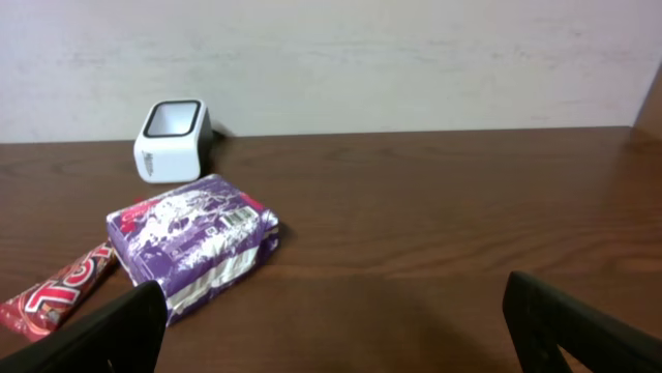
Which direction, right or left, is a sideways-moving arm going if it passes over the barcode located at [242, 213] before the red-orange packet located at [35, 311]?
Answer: Left
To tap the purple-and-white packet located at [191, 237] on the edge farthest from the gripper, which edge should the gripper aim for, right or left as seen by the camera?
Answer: Left
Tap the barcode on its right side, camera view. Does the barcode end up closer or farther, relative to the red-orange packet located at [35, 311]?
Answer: Closer
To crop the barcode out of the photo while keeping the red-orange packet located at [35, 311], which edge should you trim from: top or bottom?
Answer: Top
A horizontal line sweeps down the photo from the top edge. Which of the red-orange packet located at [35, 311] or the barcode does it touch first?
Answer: The barcode
